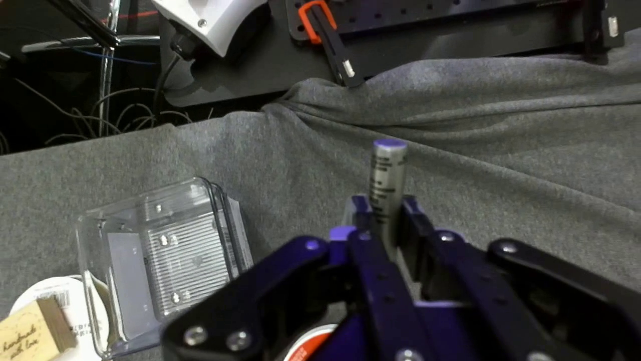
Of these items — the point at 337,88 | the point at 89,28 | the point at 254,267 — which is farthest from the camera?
the point at 89,28

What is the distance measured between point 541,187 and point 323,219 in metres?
0.19

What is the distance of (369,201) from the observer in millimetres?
160

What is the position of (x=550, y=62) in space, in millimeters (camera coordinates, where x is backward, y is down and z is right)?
(-324, -105, 203)

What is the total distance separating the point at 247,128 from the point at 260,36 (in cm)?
10.0

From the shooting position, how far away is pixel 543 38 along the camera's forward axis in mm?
359

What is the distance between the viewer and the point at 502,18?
1.199 ft

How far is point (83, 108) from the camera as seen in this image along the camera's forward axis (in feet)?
3.88

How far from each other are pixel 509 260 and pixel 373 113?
0.24 metres

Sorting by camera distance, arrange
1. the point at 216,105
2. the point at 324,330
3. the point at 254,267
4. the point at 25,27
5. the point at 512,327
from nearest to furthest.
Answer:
the point at 512,327, the point at 254,267, the point at 324,330, the point at 216,105, the point at 25,27

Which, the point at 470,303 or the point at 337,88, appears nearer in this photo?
the point at 470,303

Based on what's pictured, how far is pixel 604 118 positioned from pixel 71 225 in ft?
1.67

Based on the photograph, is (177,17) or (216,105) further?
(216,105)

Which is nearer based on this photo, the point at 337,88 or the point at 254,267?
the point at 254,267

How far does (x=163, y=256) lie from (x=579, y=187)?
0.38 meters

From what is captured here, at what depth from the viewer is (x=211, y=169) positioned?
1.151 ft

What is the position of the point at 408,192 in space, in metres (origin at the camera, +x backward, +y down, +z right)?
(-0.341, 0.010, 0.082)

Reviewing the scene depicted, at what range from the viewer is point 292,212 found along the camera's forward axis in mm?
345

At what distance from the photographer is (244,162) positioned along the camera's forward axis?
360mm

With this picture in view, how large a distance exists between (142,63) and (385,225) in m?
1.18

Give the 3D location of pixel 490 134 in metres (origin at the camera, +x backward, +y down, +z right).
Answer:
(-0.332, -0.043, 0.154)

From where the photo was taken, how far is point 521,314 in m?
0.08

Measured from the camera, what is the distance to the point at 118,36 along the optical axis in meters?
1.18
